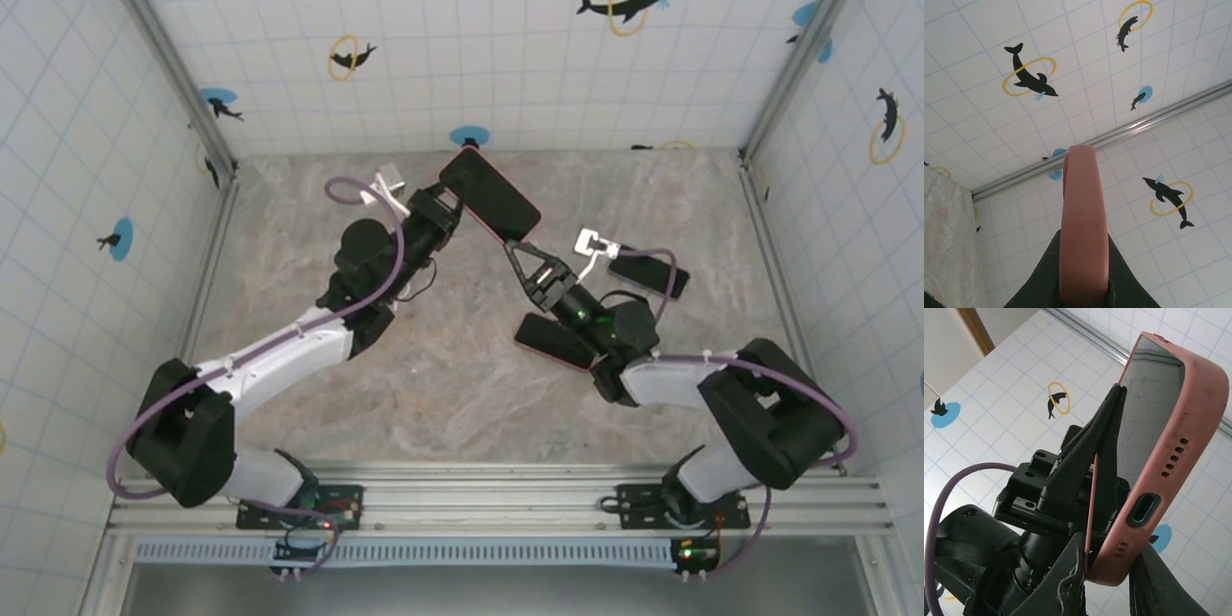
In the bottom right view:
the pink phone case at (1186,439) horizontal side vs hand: right
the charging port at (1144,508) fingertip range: 3 centimetres
